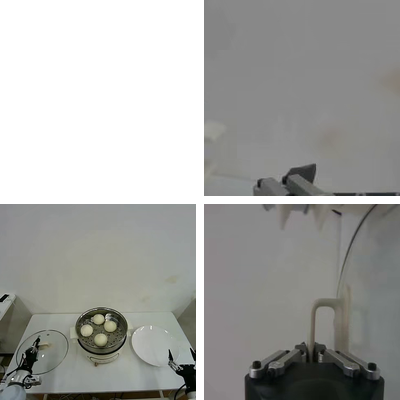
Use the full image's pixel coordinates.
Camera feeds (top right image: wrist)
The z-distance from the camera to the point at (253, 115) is 74.5 centimeters.
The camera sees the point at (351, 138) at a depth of 72.6 centimeters.
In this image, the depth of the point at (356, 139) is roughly 72.5 centimeters.
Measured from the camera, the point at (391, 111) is 70.9 centimeters away.
